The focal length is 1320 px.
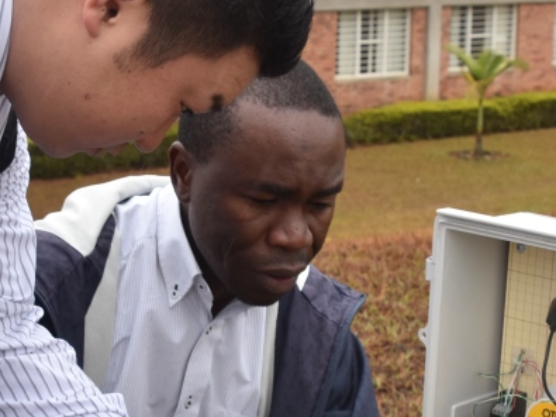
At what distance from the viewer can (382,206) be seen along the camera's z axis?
15.6 m

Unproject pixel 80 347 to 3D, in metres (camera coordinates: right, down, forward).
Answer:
(-0.38, 0.27, 2.53)

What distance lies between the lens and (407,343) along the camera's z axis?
530cm

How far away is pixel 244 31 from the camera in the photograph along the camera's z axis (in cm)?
171

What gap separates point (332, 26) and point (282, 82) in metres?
19.8

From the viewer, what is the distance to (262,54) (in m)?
1.77

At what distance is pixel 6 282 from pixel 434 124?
19936mm

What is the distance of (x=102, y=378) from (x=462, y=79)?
21.5 metres

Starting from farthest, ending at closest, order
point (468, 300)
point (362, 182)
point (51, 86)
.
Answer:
point (362, 182) → point (468, 300) → point (51, 86)

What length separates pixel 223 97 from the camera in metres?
1.76

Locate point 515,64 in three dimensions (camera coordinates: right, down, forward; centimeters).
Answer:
(370, -224, 2053)

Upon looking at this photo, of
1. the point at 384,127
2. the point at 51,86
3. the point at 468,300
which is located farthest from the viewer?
the point at 384,127

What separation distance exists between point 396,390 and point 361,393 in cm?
231

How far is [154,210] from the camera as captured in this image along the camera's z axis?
263 cm

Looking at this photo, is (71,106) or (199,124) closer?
(71,106)

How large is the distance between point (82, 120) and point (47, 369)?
0.62 m

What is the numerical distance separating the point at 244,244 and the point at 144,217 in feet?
0.81

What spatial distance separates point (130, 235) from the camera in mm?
2586

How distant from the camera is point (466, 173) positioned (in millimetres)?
19748

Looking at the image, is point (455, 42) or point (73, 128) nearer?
point (73, 128)

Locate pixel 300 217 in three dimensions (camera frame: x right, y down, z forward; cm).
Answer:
(4, 2, 249)

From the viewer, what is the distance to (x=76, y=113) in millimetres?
1740
